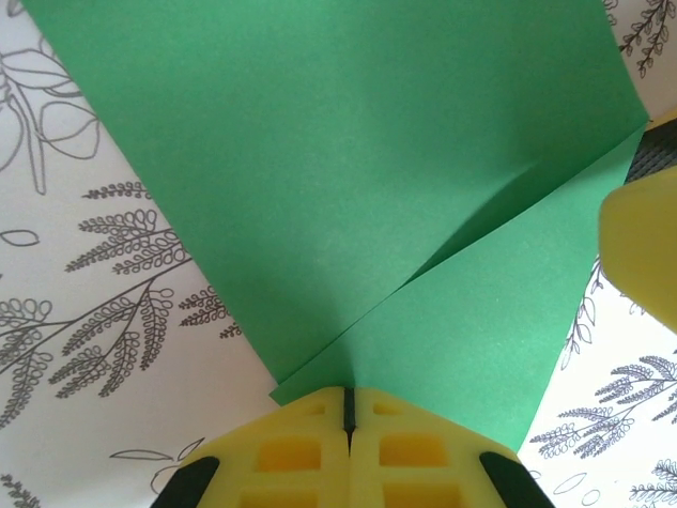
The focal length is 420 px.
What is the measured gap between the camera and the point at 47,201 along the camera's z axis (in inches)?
2.79

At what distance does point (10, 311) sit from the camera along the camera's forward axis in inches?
2.91

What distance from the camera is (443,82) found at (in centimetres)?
8.1

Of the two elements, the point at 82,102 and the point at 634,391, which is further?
the point at 634,391

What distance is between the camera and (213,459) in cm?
6.3

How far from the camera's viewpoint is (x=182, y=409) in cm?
8.6

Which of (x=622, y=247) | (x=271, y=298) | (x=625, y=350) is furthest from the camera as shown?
(x=625, y=350)

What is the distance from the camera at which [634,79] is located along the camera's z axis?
0.091m

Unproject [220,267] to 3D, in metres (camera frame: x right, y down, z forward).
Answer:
(-0.023, 0.003, 0.080)

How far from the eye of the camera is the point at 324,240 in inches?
3.29

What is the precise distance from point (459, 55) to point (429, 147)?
18 millimetres

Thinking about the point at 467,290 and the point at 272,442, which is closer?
the point at 272,442

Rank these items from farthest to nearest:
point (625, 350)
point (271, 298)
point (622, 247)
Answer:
point (625, 350) > point (271, 298) > point (622, 247)

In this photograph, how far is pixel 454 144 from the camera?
3.34 inches

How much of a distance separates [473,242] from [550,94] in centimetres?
3.5

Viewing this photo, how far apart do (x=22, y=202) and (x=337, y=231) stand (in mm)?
55

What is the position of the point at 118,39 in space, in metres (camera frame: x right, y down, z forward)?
(-0.036, -0.035, 0.067)

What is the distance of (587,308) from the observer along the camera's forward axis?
0.105m

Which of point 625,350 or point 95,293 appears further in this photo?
point 625,350

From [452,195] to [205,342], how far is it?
59 mm

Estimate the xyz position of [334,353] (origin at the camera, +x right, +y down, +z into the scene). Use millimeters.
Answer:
(-1, 22, 90)

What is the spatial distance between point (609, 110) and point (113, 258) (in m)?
0.107
